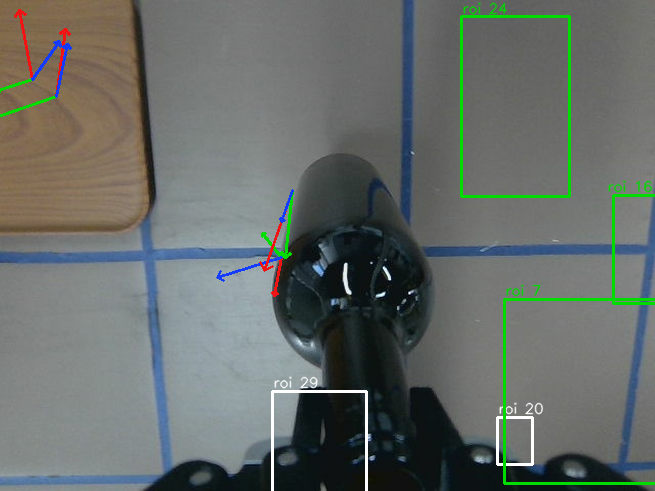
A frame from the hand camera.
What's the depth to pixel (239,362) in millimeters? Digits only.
476
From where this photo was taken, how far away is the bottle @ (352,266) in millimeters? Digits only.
190
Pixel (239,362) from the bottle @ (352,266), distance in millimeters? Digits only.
322
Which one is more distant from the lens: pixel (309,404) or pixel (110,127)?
pixel (110,127)
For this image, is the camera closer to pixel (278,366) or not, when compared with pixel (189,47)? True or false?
False
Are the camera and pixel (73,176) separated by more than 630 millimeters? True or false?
False
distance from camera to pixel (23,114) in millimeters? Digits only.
420
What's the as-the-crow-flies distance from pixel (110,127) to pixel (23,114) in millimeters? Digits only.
77
